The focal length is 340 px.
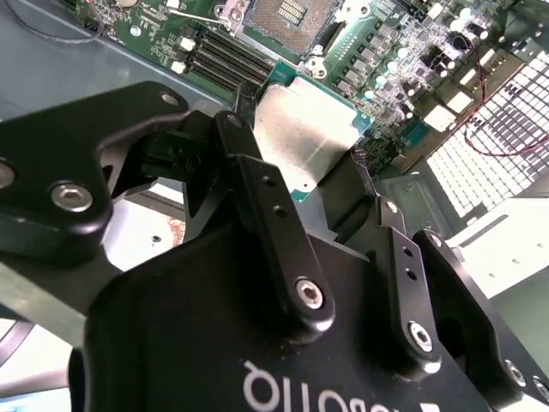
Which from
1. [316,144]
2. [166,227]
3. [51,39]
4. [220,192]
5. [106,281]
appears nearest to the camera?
[106,281]

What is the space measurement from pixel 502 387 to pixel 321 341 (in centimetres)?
5.4

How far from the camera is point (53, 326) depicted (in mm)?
63

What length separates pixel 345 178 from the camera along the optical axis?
152 millimetres

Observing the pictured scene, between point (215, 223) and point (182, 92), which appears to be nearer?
point (215, 223)

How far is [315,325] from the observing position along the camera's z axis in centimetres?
6.5

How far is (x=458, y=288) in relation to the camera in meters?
0.107

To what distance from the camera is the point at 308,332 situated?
0.214ft

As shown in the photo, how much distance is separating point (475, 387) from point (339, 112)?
0.109 m

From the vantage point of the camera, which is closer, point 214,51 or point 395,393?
point 395,393

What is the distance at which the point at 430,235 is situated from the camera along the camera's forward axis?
0.125 metres

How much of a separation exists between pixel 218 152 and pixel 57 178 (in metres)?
0.047

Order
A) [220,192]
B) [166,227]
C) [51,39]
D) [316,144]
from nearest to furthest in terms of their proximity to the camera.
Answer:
[220,192], [316,144], [51,39], [166,227]

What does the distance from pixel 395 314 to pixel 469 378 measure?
0.037 m

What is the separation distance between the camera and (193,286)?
0.067 meters

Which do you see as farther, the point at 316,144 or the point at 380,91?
the point at 380,91

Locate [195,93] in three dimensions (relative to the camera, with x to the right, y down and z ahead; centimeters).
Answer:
(-6.6, -9.5, 28.9)

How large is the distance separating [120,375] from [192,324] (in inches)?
0.55

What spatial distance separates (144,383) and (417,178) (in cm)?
30.9

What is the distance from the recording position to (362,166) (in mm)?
151

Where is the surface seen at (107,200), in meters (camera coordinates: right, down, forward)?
(-0.033, -0.001, 0.067)

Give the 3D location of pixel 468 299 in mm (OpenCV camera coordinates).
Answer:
(60, 29, 104)

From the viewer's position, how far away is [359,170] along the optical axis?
0.485ft
